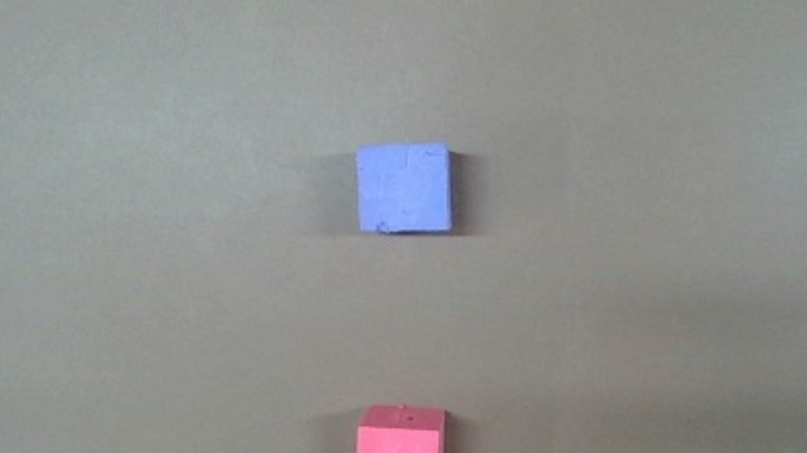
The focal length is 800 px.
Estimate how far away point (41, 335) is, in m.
0.627
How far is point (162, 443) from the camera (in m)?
0.640
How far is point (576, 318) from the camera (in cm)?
61.6
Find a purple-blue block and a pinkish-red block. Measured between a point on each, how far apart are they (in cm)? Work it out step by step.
Purple-blue block: at (402, 175), depth ≈ 54.4 cm
Pinkish-red block: at (402, 439), depth ≈ 57.5 cm
Offset across the image ≈ 18.5 cm
Depth offset = 57.5 - 54.4 = 3.1 cm
Straight-line distance = √(offset across the image² + depth offset²) = √(18.5² + 3.1²) = 18.8 cm
